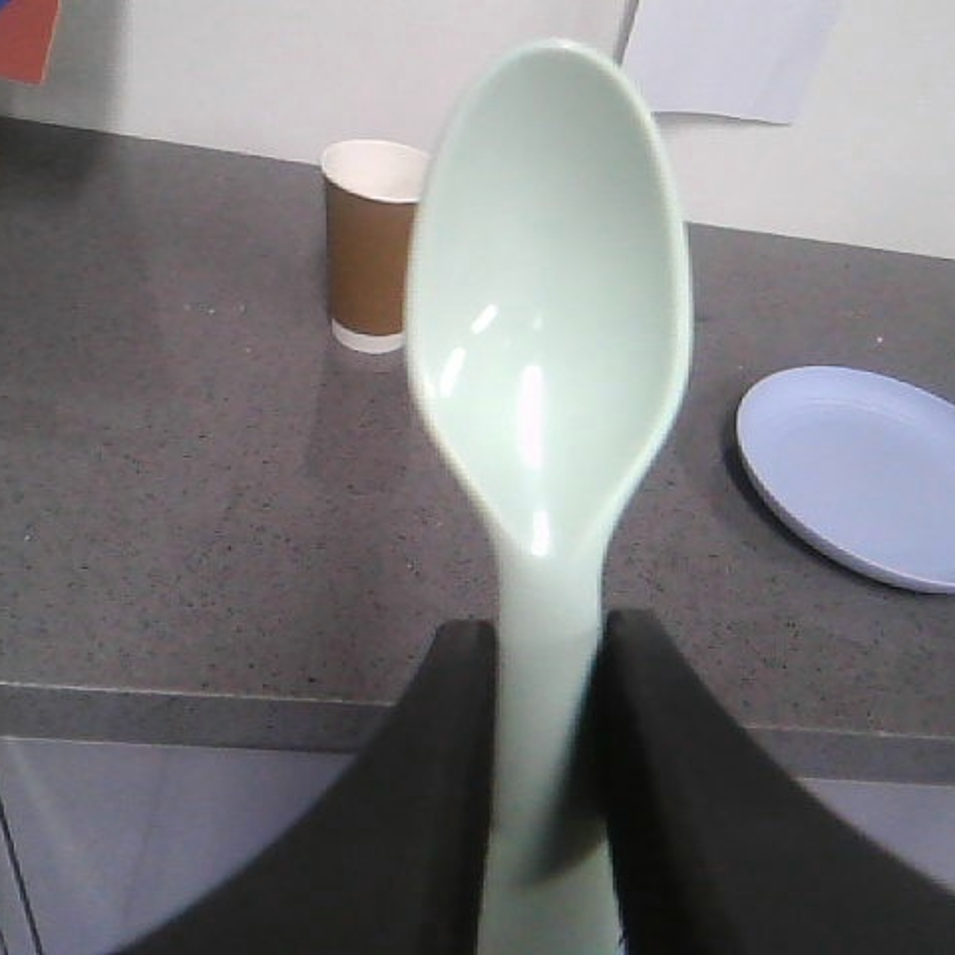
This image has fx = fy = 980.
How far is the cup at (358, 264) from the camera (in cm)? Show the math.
Real size ≈ 14.5 cm
Opposite edges: (347, 345), (376, 142)
Size in the image = √((376 − 347)² + (345 − 142)²) = 205 px
Distance = focal length × real size ÷ size in the image = 980 × 14.5 ÷ 205 = 69.3 cm
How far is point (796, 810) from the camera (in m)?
0.078
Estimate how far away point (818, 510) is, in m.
0.671
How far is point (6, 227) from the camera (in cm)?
76.0
